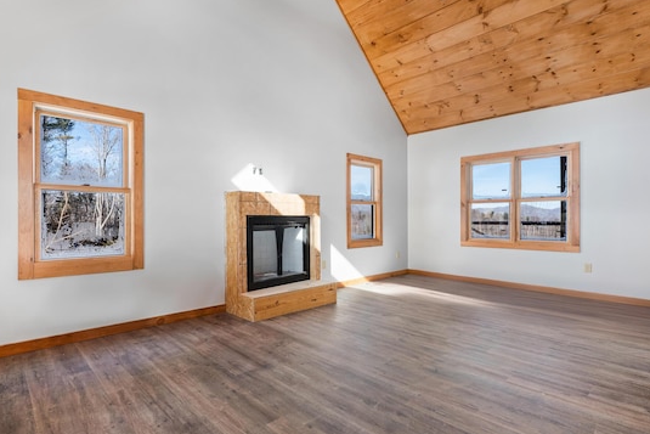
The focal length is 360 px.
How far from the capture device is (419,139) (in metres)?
6.72

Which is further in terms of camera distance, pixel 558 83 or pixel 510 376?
pixel 558 83

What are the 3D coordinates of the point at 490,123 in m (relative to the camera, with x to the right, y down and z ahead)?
(2.60, -1.48, 5.85)

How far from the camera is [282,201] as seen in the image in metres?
4.34

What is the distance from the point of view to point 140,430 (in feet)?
5.83

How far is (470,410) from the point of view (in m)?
2.03

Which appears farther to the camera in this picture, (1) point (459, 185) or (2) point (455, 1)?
(1) point (459, 185)

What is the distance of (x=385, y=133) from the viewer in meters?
6.35

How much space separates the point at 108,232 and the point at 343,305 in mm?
2671

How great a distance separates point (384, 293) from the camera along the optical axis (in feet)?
16.6

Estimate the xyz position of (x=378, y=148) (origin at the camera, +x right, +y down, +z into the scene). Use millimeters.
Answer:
(896, -1161, 6206)

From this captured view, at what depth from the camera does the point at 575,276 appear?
5.03 meters

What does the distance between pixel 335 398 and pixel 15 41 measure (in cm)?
359

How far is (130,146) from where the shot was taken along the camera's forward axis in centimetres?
339

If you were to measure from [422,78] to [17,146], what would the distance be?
5113 mm

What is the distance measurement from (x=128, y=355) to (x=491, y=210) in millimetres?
5399

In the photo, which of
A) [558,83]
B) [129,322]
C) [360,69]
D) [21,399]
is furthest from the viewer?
[360,69]

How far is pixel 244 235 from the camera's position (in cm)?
393

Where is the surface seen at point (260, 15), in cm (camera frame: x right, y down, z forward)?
(-80, -249, 441)

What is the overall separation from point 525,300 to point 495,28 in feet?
11.1

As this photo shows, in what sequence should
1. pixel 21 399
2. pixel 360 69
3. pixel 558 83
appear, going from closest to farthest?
pixel 21 399 → pixel 558 83 → pixel 360 69

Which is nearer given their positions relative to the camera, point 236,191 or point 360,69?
point 236,191

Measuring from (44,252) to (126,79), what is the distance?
1729mm
